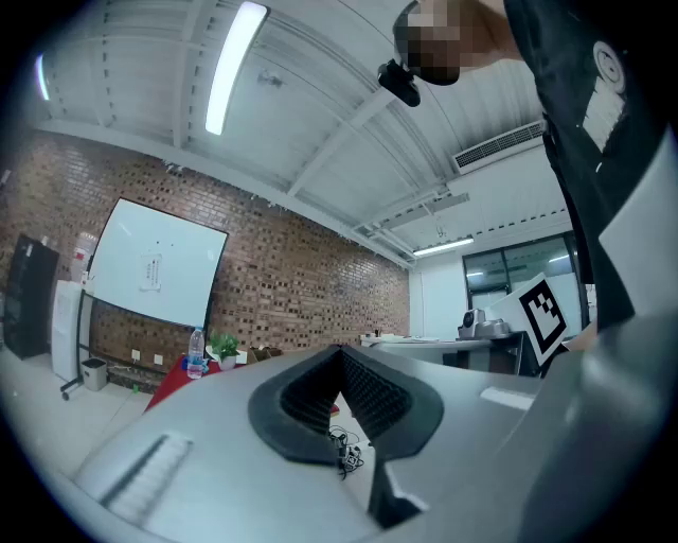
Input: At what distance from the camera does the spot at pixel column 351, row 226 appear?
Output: Approx. 3045 millimeters.
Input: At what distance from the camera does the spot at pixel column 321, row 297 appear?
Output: Approx. 2264 millimeters.
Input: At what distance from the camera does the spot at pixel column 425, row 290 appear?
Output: Approx. 3673 millimeters.
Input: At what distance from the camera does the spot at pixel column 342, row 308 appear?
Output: Approx. 2464 millimeters.
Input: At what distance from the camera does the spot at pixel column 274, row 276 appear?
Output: Approx. 1892 millimeters.
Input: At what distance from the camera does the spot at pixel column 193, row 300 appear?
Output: Approx. 1064 millimeters.
